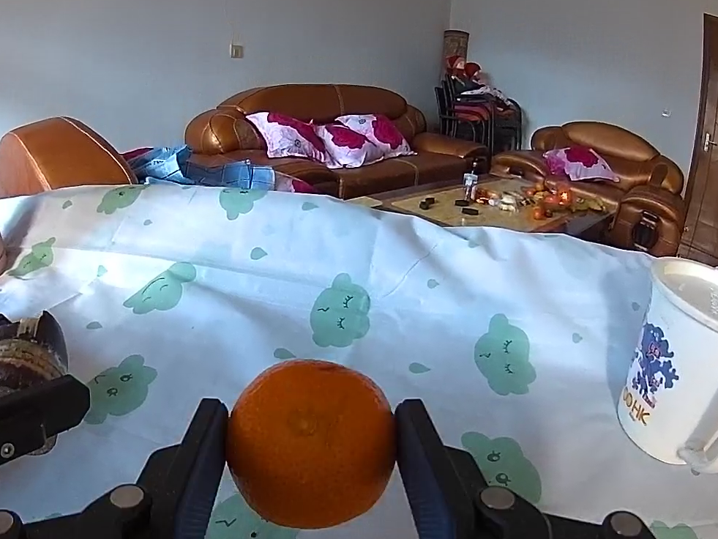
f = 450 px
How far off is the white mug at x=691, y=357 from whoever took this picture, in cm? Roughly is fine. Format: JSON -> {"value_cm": 16}
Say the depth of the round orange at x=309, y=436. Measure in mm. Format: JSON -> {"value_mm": 102}
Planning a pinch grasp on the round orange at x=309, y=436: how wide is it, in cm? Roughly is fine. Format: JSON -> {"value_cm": 4}
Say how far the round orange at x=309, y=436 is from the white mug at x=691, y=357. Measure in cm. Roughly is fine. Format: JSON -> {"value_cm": 20}
